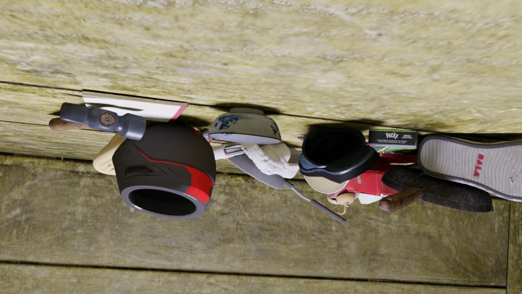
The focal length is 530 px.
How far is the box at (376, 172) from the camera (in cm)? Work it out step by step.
Opposite edges: (346, 189), (416, 154)
Real size ≈ 16.9 cm
Size in pixels = √((416 − 346)² + (189 − 154)²) = 78 px
Depth = focal length × real size / size in pixels = 530 × 16.9 / 78 = 114.8 cm
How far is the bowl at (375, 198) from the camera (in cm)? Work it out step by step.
Opposite edges: (358, 200), (412, 164)
Real size ≈ 16.1 cm
Size in pixels = √((412 − 358)² + (200 − 164)²) = 65 px
Depth = focal length × real size / size in pixels = 530 × 16.1 / 65 = 131.3 cm
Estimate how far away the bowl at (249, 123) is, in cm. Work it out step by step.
Opposite edges: (208, 131), (280, 136)
Real size ≈ 11.1 cm
Size in pixels = √((280 − 208)² + (136 − 131)²) = 72 px
Depth = focal length × real size / size in pixels = 530 × 11.1 / 72 = 81.7 cm
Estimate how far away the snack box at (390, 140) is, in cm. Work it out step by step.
Opposite edges: (368, 140), (417, 141)
Real size ≈ 9.1 cm
Size in pixels = √((417 − 368)² + (141 − 140)²) = 49 px
Depth = focal length × real size / size in pixels = 530 × 9.1 / 49 = 98.4 cm
